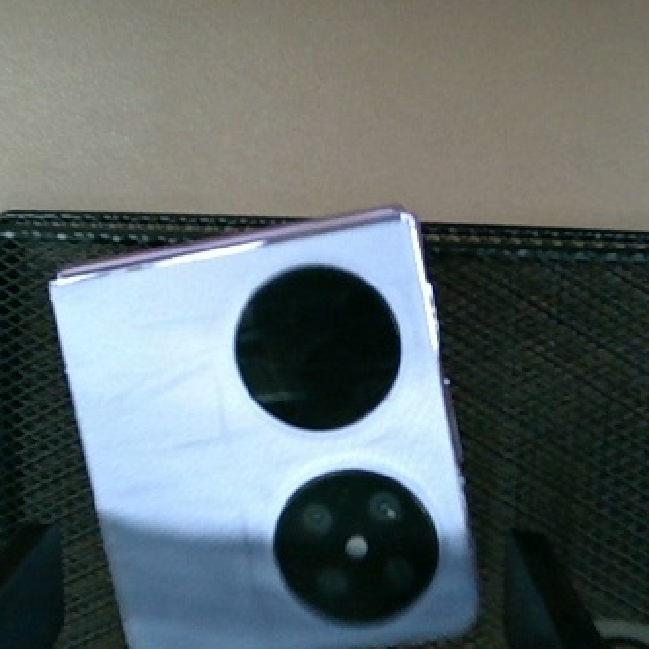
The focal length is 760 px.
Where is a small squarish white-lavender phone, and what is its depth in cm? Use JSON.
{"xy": [260, 388], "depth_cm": 14.4}
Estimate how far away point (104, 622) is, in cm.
24.8
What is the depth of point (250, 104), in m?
0.230
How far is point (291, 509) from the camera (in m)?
0.146
